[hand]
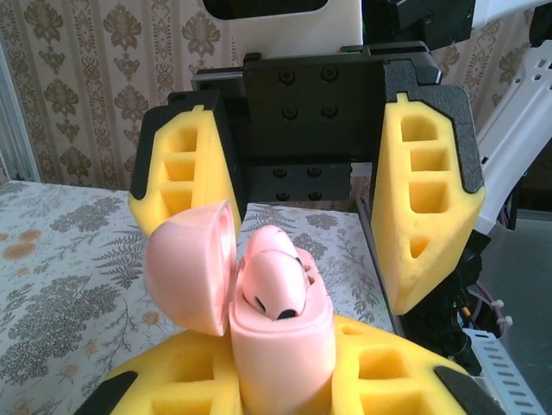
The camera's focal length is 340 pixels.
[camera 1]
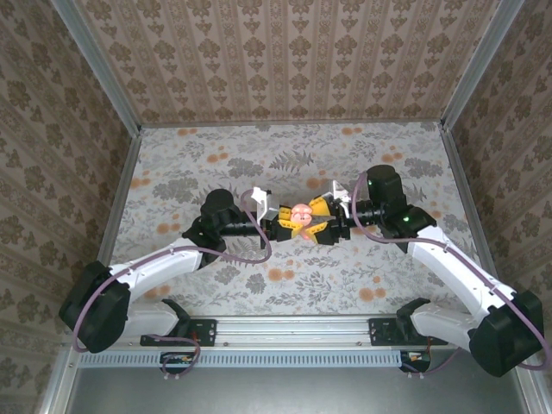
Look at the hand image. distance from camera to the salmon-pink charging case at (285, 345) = 56mm
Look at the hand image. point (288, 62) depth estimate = 124mm
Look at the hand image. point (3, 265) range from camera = 459mm
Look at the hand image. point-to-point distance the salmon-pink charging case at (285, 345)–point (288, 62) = 103mm
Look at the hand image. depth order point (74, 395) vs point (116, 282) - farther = point (116, 282)
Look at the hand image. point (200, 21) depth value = 577mm
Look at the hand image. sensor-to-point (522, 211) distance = 733mm
